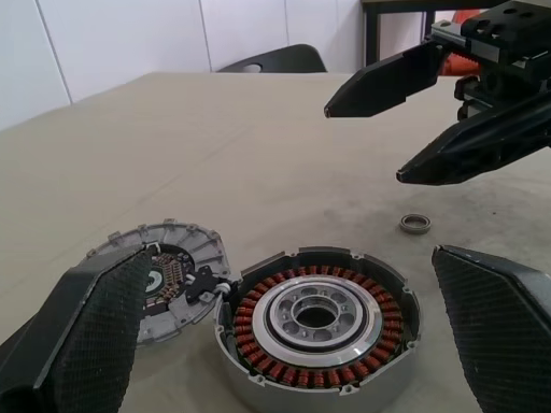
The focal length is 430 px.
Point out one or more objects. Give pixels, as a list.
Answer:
- small metal ring (412, 223)

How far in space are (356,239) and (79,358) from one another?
0.233 m

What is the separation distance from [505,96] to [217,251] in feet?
0.536

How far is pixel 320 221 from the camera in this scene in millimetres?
308

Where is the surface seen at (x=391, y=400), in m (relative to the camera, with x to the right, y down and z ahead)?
(0.047, 0.079, 0.172)

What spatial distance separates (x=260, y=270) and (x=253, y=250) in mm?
67

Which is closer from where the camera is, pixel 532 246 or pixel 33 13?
pixel 532 246

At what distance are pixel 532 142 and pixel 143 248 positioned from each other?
195 millimetres

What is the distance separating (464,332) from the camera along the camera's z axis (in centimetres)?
9.0

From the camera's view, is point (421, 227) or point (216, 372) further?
point (421, 227)

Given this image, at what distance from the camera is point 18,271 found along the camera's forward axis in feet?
0.967

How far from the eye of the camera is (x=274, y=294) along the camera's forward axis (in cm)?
20.5

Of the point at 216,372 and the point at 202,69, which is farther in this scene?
the point at 202,69

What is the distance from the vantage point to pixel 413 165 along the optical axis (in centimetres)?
20.7

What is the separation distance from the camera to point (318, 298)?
0.200 metres

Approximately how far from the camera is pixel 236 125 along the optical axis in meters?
0.518

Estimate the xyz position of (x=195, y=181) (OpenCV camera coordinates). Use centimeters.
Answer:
(-7.4, -2.3, 39.3)

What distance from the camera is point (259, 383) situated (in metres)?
0.160
